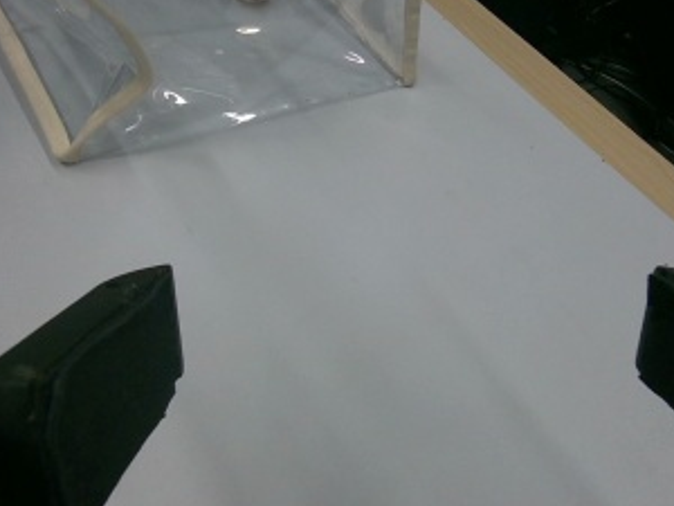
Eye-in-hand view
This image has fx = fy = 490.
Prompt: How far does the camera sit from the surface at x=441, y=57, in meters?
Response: 0.402 m

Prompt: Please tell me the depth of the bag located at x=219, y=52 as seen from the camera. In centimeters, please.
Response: 35.7 cm

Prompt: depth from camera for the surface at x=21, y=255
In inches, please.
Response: 9.4 in

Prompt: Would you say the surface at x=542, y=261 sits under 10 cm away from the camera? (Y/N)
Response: N

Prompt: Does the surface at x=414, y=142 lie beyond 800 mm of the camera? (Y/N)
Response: N

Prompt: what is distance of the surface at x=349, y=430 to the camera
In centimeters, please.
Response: 21.4 cm

